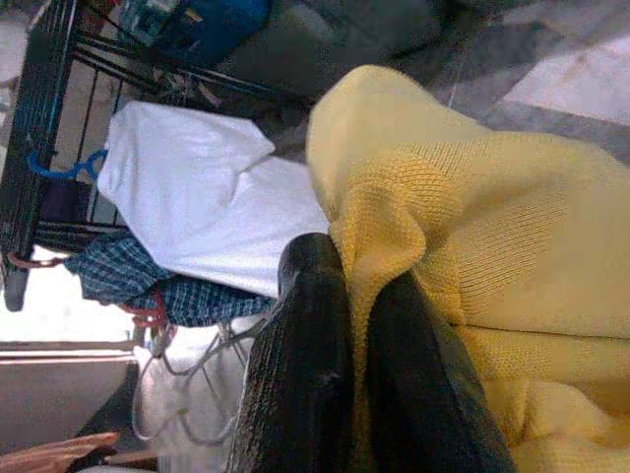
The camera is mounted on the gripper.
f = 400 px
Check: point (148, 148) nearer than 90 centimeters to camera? Yes.
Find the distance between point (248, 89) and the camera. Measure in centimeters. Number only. 116.3
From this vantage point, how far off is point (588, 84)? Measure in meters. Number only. 0.747
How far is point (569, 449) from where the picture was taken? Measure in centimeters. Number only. 7.2
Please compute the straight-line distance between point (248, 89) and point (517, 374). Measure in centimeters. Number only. 119.9
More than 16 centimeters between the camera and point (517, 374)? No.
